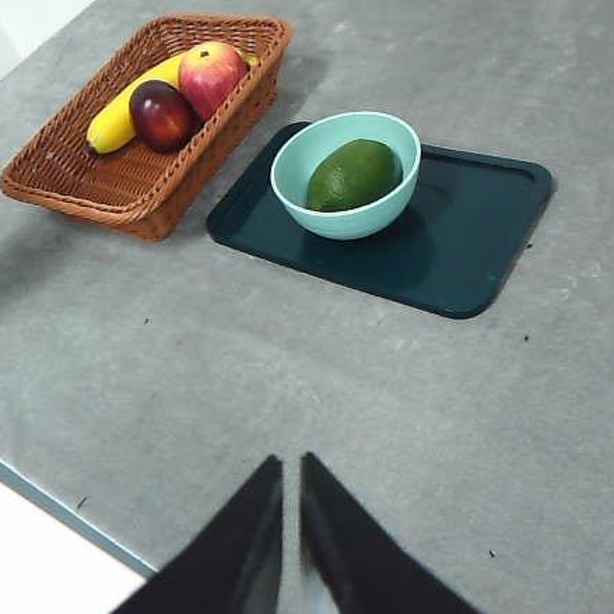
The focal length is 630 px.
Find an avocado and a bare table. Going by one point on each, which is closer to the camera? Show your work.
Avocado: pixel (351, 175), depth ≈ 49.0 cm
Bare table: pixel (611, 411), depth ≈ 39.0 cm
Depths: 39.0 < 49.0
Closer: bare table
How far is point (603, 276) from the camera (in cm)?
44.8
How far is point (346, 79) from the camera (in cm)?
66.3
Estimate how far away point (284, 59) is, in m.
0.71
